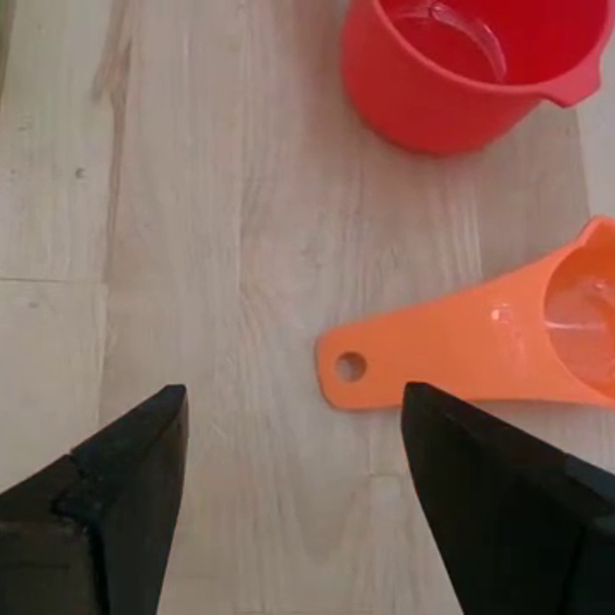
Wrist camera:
**Question:** Would a left-to-right scan of this photo reach the orange cup located at [603, 327] before the red cup located at [467, 45]?
A. no
B. yes
**Answer:** A.

**Question:** If a laser pointer held at the red cup located at [467, 45] put its dot on the orange cup located at [603, 327], in which direction across the image was it shining, left or right?
A. left
B. right
**Answer:** B.

**Question:** Sweeping a ruler's edge bottom-to-top across the picture, which object does it meet first, the red cup located at [467, 45] or the orange cup located at [603, 327]?
A. the orange cup
B. the red cup
**Answer:** A.

